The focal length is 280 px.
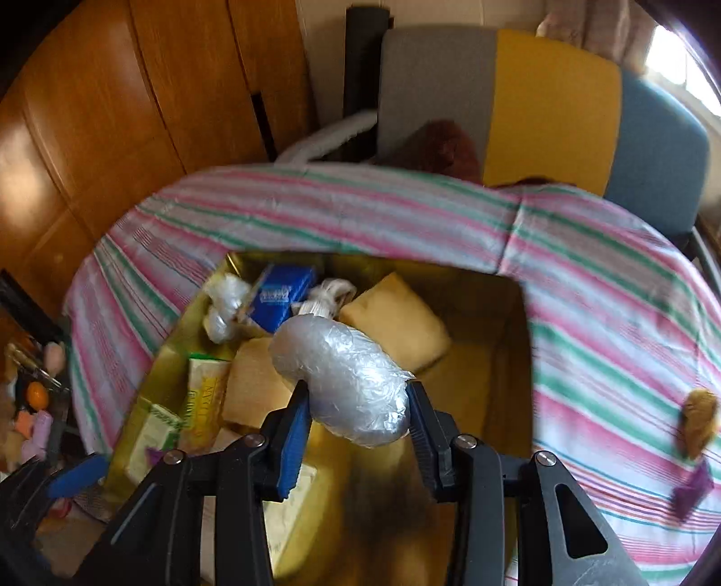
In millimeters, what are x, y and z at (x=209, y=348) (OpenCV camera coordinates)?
(-141, 31, 234)

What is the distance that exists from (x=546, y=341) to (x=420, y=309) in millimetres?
122

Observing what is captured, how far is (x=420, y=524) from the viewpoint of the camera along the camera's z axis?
0.138m

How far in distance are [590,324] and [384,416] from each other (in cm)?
24.8

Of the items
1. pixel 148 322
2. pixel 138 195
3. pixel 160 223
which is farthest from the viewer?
pixel 138 195

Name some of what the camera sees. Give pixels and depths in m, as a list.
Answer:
- gold tray (523, 344): 0.171 m

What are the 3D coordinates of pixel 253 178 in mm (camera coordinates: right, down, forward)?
(-191, -249, 438)

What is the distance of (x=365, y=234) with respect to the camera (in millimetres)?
306

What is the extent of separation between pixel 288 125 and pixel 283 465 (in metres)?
1.329

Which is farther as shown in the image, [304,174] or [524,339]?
[304,174]

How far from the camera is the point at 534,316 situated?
0.729 feet

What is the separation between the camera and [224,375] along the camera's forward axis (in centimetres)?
21.1

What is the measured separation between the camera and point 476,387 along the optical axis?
0.630ft

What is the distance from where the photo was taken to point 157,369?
19.5 centimetres

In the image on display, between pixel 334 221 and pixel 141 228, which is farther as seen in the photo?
pixel 141 228

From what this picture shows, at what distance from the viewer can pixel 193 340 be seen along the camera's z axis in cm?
22.5

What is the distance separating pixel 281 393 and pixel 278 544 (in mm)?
110

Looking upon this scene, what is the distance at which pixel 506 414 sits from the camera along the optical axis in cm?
16.6
